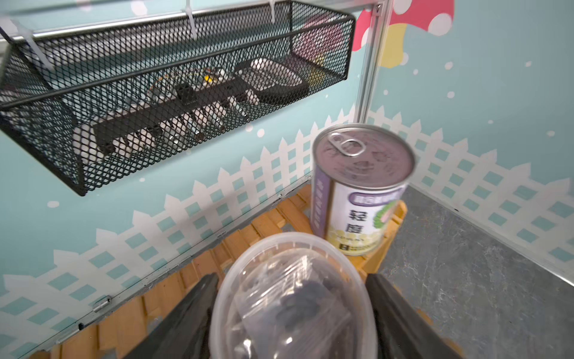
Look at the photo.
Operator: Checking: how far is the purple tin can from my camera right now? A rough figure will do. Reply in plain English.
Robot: The image puts the purple tin can at a depth of 14 cm.
